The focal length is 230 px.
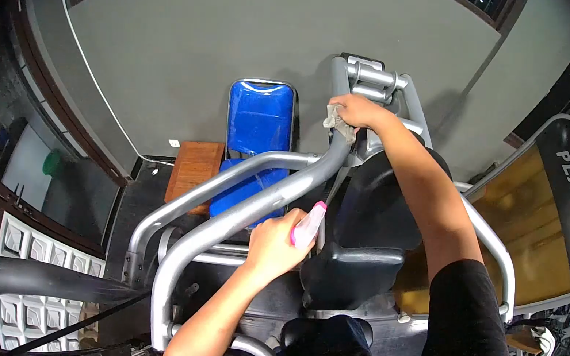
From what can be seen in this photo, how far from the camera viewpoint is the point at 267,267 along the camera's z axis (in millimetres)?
314

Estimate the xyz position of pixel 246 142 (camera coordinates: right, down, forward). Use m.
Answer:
(-0.207, -0.189, 1.179)

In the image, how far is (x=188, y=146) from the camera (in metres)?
1.36

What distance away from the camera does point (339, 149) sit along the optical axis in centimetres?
48.6

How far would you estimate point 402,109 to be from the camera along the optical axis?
2.100 ft

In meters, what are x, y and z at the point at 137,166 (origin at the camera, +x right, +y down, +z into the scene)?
(-1.227, -0.125, 1.569)

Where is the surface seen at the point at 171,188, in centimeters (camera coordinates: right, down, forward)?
(-69.3, 5.1, 124.5)

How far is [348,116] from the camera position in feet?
1.33

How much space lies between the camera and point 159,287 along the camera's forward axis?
35.5 cm

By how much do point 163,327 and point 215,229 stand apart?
0.23 metres

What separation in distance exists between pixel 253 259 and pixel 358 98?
1.117ft

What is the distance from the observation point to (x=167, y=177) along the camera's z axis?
1675 millimetres

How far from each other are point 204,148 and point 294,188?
1096 millimetres

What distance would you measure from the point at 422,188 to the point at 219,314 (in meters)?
0.35

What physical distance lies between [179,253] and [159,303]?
0.12 m

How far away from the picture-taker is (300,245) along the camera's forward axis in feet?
1.05

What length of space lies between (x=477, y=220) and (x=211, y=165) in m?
1.33

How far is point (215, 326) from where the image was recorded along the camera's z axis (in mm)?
271
